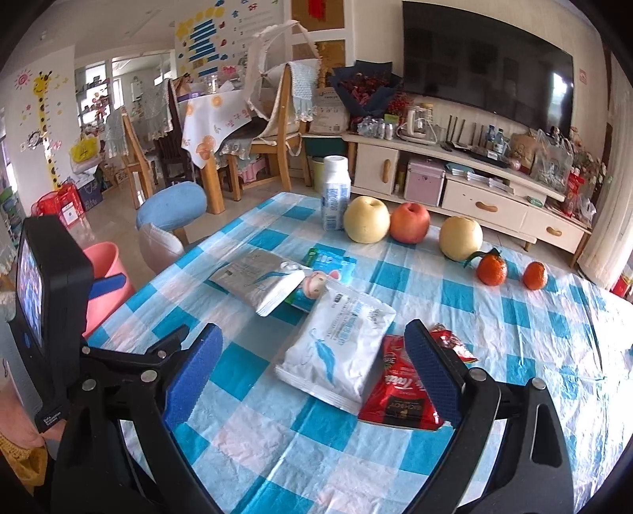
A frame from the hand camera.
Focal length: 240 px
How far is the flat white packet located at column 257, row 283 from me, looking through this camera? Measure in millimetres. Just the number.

298

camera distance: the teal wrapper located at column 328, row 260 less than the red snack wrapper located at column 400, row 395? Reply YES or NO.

NO

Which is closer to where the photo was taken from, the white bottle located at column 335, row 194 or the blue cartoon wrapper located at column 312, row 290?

blue cartoon wrapper

